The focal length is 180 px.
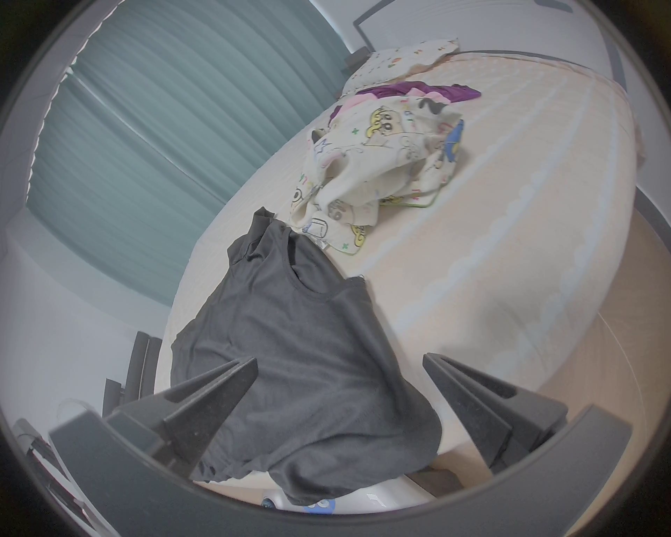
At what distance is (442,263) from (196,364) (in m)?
0.468

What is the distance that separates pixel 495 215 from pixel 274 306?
270mm

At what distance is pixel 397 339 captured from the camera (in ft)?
0.453

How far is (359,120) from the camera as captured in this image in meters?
0.157

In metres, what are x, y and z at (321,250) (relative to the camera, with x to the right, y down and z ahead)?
(-0.018, -0.024, 0.233)

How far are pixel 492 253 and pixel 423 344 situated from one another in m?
0.095

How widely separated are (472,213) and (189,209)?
76.83 inches

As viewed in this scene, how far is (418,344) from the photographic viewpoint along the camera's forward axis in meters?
0.127

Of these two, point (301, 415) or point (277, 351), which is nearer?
point (301, 415)

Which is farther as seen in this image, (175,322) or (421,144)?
(175,322)

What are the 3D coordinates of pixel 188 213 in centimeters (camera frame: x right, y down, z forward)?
(-136.2, -51.8, 134.4)

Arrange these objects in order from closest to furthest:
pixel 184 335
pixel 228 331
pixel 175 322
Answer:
1. pixel 228 331
2. pixel 184 335
3. pixel 175 322

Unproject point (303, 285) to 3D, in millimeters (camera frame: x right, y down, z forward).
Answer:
(-40, 20, 219)

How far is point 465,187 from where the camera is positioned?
0.544ft

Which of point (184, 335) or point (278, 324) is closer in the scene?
point (278, 324)

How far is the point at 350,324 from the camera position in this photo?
0.491ft

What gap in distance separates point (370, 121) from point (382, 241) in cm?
13.1

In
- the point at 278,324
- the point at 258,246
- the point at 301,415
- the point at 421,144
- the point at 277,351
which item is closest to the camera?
the point at 301,415

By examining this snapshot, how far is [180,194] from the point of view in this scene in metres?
1.216

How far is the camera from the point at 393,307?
0.155 m

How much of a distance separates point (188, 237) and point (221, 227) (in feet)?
3.727

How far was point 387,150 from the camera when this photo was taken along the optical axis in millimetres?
145

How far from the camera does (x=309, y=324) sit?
18.9 centimetres
